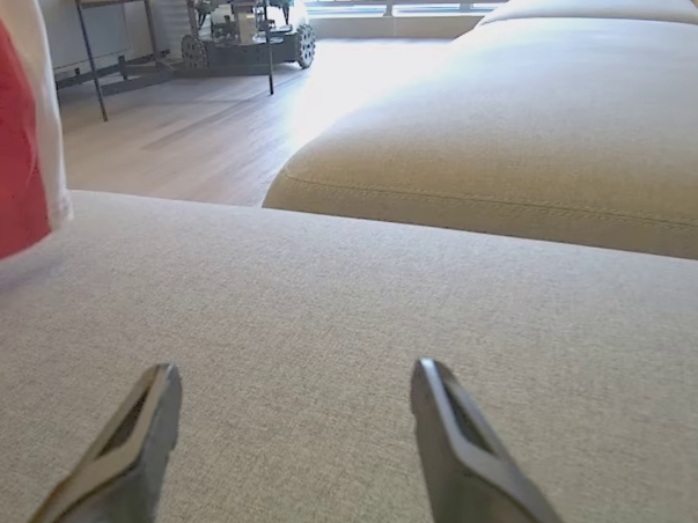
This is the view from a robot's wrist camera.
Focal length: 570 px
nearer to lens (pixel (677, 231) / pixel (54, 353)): pixel (54, 353)
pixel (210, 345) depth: 26 centimeters
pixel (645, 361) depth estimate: 24 centimeters
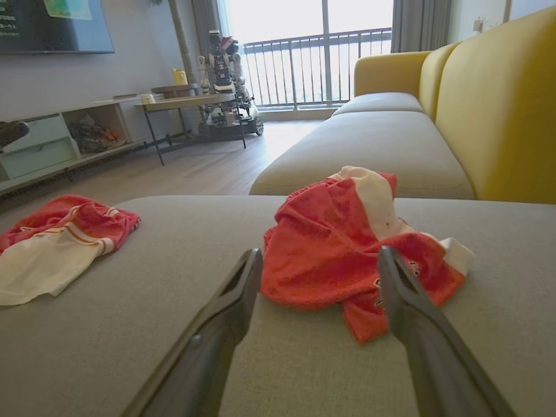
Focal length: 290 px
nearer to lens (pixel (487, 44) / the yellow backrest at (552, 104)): the yellow backrest at (552, 104)
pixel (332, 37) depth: 377 centimeters
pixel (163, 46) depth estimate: 348 centimeters
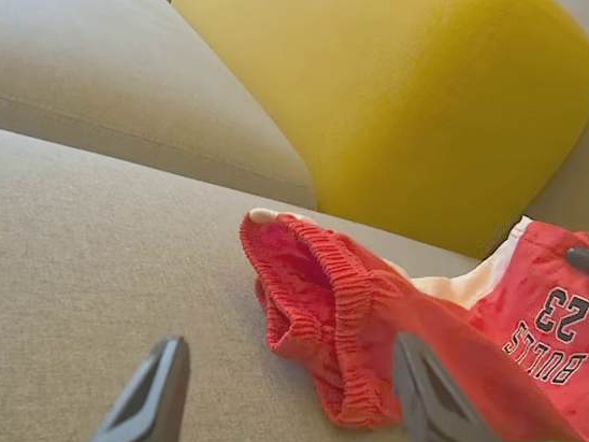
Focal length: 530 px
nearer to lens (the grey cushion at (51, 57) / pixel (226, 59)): the grey cushion at (51, 57)
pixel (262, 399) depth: 24 centimeters
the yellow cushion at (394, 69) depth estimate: 76 centimeters
